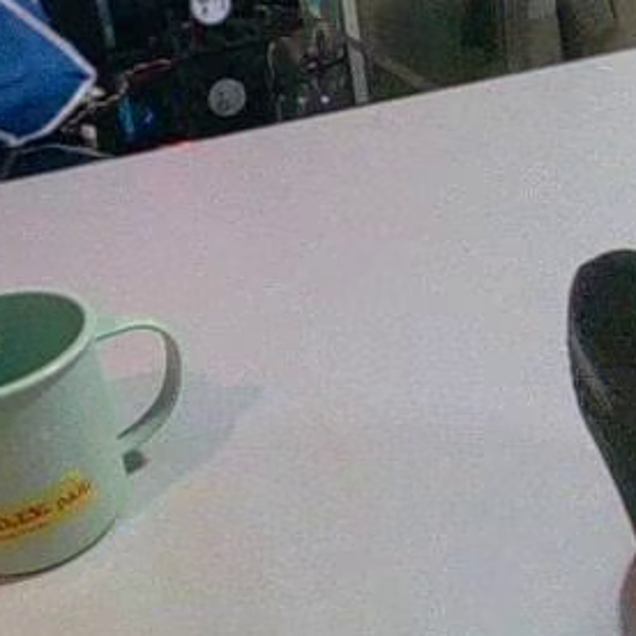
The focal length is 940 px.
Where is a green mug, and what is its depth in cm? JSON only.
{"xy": [28, 489], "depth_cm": 32.1}
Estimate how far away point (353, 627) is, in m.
0.28
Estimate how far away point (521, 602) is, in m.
0.28
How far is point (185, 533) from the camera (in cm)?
33.7
